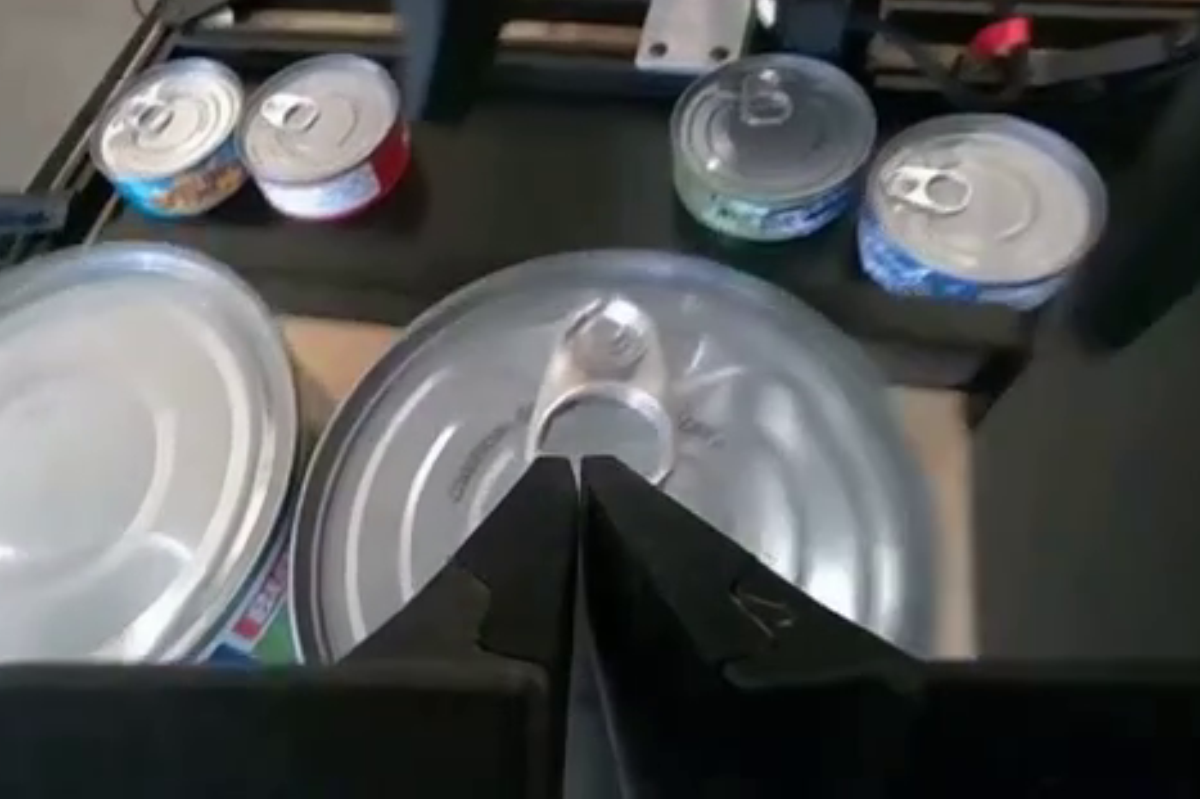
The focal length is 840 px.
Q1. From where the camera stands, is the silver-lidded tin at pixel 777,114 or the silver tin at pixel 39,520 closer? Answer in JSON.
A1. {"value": "silver tin"}

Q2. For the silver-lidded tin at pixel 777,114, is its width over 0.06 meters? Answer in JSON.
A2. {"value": true}

